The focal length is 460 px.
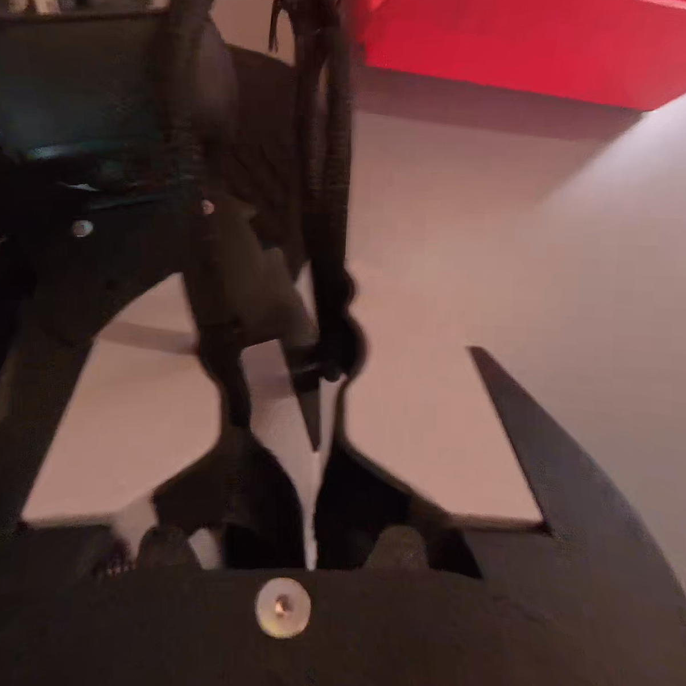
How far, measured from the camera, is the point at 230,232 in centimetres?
15.2

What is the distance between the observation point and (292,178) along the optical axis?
27.9cm

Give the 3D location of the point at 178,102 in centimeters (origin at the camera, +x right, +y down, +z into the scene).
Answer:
(-2.8, -4.0, 6.8)

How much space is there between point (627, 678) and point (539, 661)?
0.011m

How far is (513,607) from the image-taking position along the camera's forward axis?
0.057 meters

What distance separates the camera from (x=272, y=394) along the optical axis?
0.513 ft

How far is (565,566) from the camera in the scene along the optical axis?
6.6cm

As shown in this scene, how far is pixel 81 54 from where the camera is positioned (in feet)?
0.207

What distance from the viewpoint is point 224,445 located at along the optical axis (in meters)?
0.073

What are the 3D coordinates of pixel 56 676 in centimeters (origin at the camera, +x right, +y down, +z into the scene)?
(-2.9, 3.2, 4.5)

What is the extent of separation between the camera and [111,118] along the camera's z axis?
0.066 metres

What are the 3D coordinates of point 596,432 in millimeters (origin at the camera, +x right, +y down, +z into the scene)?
(163, 55, 344)

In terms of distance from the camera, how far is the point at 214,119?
7.6 cm
